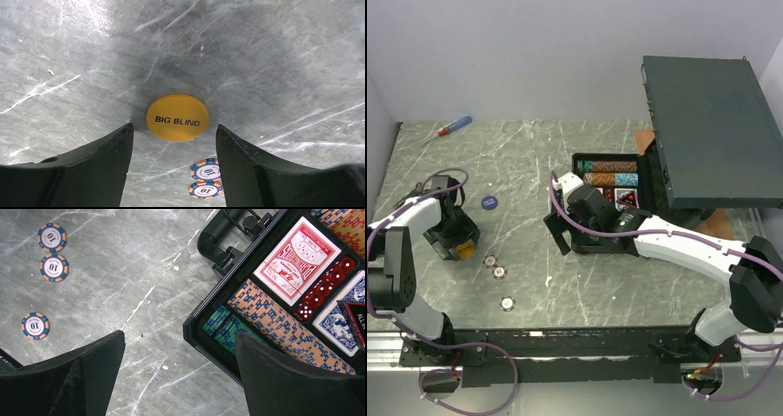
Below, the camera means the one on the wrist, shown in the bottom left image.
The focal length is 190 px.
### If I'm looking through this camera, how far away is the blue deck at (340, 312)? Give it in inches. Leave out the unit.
9.2

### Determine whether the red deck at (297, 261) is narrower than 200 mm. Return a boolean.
True

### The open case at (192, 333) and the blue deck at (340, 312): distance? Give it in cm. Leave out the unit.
19.0

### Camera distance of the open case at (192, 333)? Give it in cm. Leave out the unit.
22.0

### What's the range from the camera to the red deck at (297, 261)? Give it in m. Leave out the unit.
0.230

